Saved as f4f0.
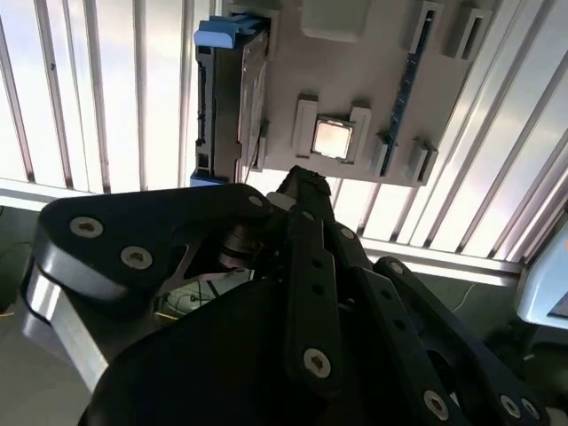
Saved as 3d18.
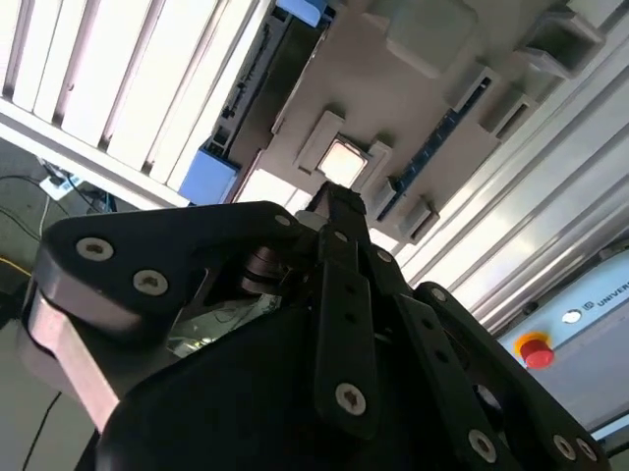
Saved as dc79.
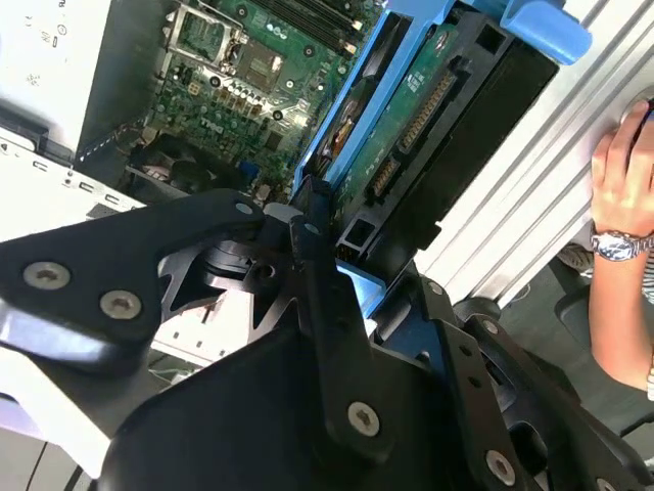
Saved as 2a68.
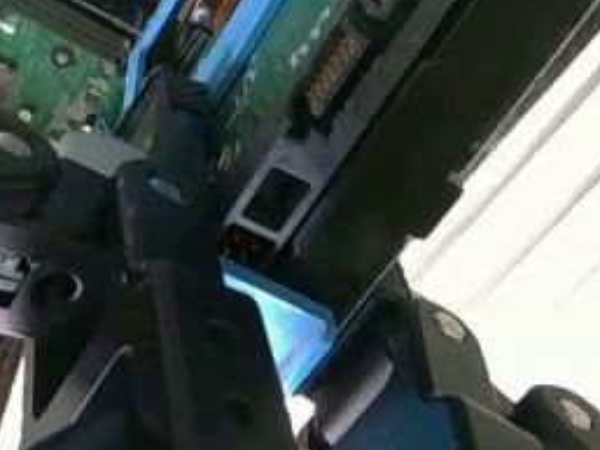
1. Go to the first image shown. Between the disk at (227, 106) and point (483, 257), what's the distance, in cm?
roughly 37.2 cm
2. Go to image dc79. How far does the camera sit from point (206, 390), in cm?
roughly 6.4 cm
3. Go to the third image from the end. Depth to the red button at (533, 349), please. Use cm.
roughly 38.7 cm
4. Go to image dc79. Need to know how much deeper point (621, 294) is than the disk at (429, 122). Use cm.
roughly 44.0 cm
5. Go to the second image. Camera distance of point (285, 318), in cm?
roughly 8.5 cm
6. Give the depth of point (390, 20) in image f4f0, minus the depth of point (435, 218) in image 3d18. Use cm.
-5.6 cm
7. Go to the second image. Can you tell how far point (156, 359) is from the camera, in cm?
roughly 7.1 cm
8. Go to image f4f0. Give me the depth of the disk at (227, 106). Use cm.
roughly 17.1 cm
